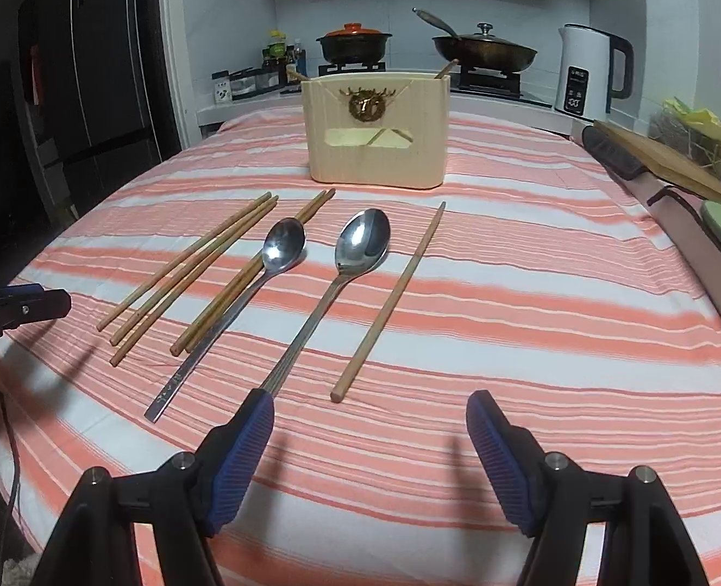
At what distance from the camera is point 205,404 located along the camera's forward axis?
159 millimetres

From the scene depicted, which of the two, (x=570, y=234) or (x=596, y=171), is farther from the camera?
(x=596, y=171)

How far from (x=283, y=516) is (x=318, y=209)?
27.1 centimetres

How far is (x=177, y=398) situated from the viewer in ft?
0.53

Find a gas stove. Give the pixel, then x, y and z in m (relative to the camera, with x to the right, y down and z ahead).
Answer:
(489, 83), at (0.373, -0.618, 0.784)

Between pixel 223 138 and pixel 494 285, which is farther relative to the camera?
pixel 223 138

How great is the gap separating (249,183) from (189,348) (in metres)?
0.28

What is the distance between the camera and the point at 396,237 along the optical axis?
27.5 centimetres

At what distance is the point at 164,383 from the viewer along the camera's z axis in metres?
0.17

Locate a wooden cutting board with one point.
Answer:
(668, 166)

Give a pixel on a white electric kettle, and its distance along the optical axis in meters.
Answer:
(589, 71), 0.490 meters

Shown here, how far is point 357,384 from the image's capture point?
168mm

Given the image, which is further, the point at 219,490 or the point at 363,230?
the point at 363,230

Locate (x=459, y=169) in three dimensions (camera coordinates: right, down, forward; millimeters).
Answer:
(126, -158, 394)

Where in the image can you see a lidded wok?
[483,51]

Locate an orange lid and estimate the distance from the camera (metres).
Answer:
[352, 30], 0.807 metres

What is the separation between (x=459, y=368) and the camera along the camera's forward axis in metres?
0.17

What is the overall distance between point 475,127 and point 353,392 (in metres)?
0.63

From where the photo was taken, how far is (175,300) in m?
0.23

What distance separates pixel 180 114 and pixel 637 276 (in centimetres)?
108.1

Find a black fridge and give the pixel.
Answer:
(92, 73)

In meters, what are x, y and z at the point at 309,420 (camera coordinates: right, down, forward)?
(-0.025, 0.061, 0.152)

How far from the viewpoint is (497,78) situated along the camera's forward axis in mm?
767
